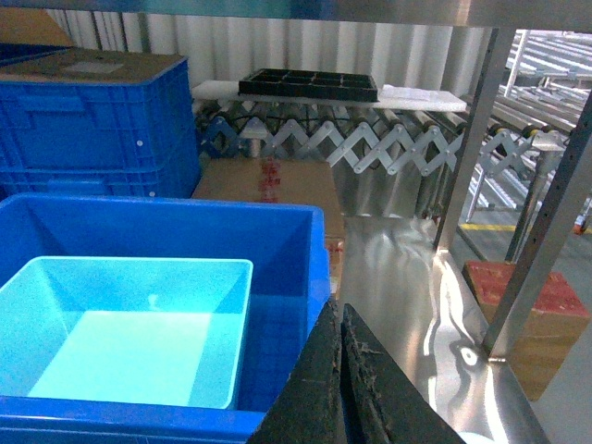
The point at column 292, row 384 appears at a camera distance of 0.07 m.
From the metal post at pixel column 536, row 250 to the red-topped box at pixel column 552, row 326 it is 0.52 m.
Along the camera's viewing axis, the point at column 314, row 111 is 1.23 m out.
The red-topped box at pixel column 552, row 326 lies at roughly 1.00 m from the camera.
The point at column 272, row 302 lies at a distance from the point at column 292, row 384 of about 0.56 m.
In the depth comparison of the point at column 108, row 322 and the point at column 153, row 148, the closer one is the point at column 108, row 322.
